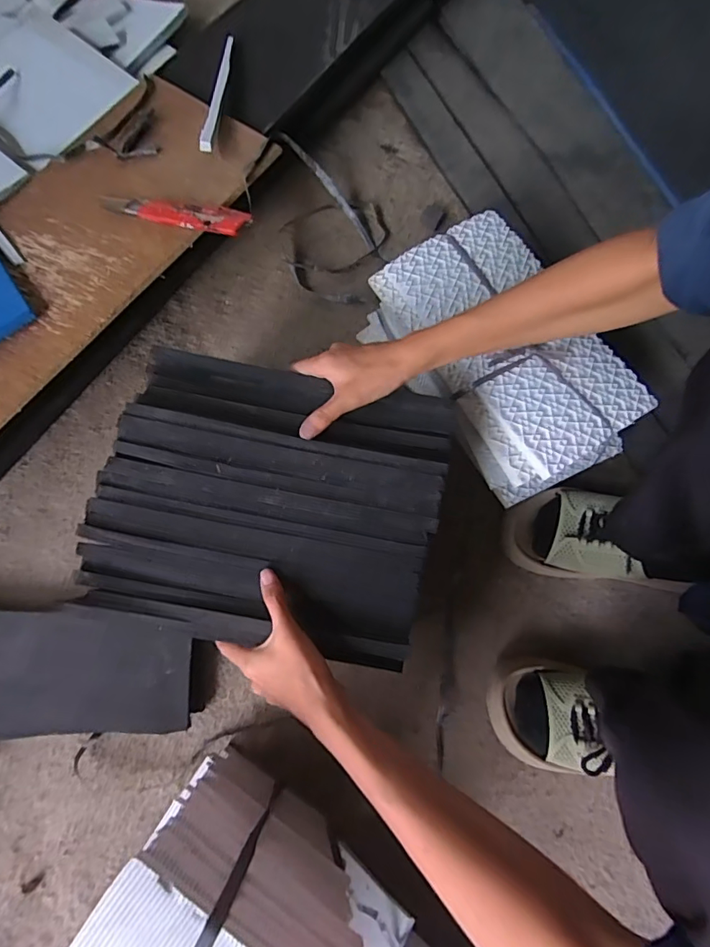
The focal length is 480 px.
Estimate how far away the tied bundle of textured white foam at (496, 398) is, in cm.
55.1
